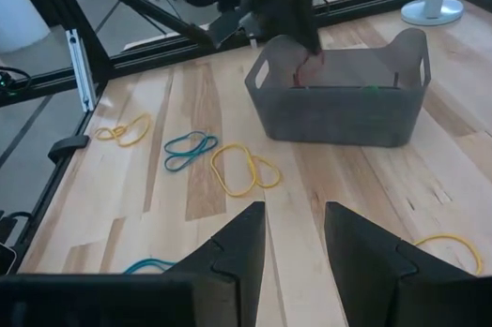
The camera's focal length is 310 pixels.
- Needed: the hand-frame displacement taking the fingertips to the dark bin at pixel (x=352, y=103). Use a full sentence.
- The hand-frame displacement from the fingertips to the dark bin is 7.4 cm to the right, 0.3 cm up and 21.2 cm forward.
